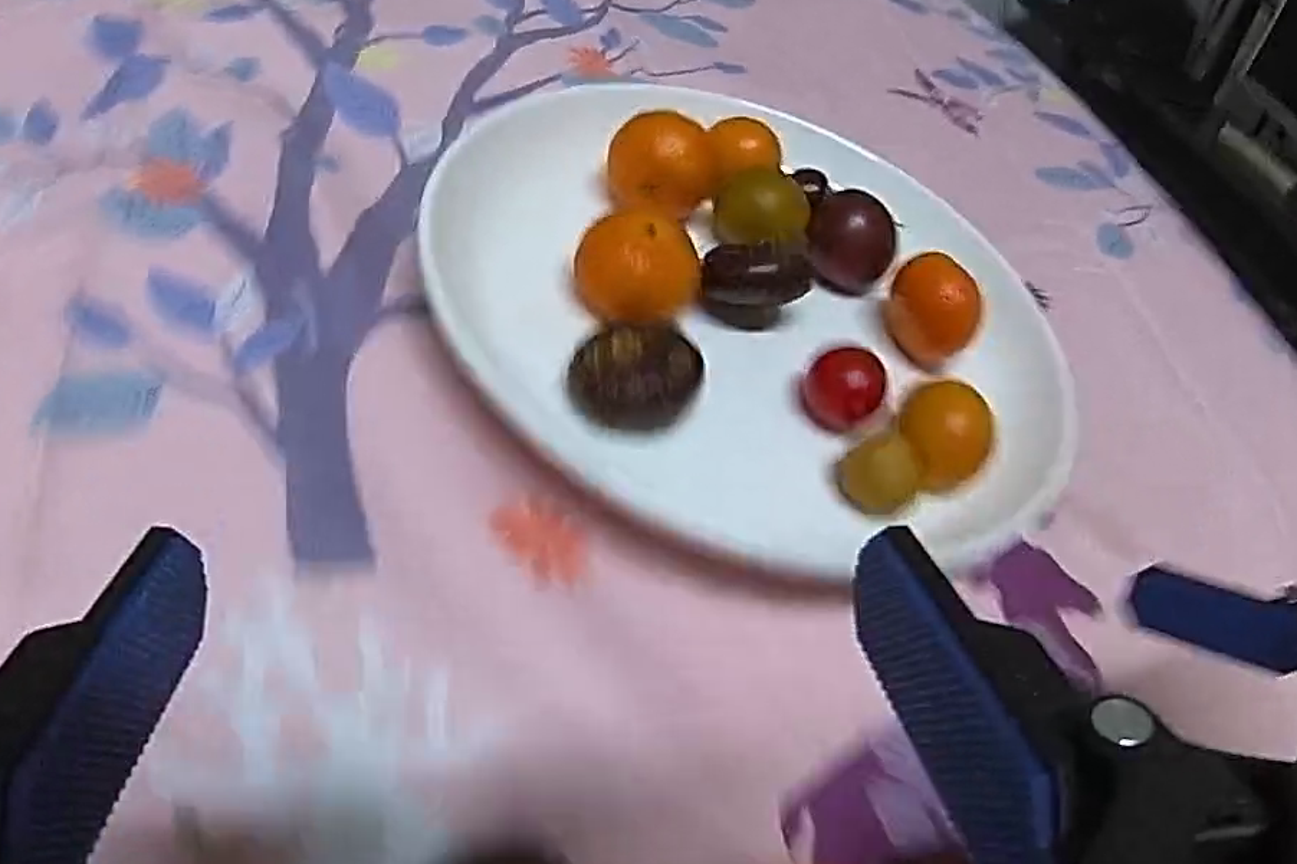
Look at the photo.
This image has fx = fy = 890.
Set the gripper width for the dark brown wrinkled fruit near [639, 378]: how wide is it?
approx. 42 mm

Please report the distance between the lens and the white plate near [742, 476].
approx. 272 mm

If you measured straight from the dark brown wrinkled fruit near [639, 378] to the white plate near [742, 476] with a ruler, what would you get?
approx. 47 mm

